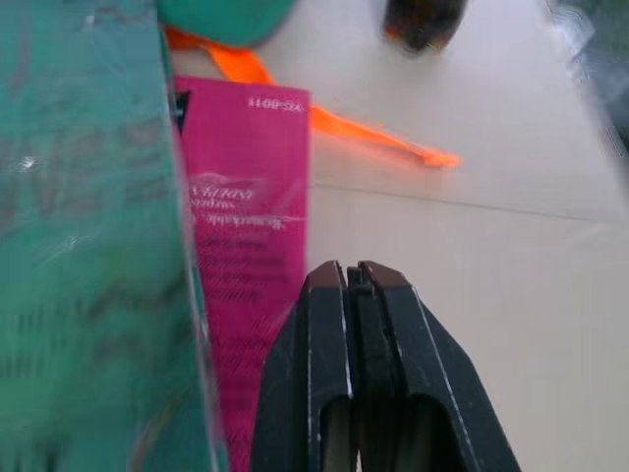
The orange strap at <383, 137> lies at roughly 23.6 centimeters from the camera.
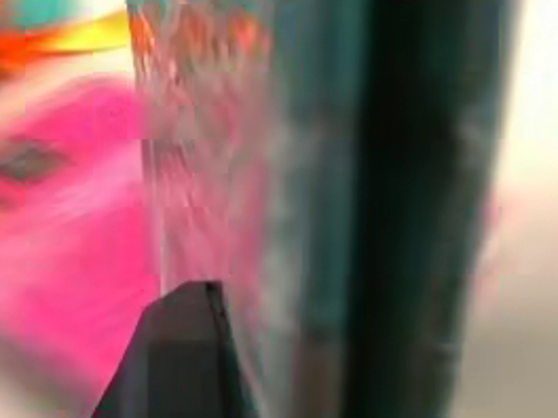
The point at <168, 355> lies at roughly 7.2 centimeters from the camera.
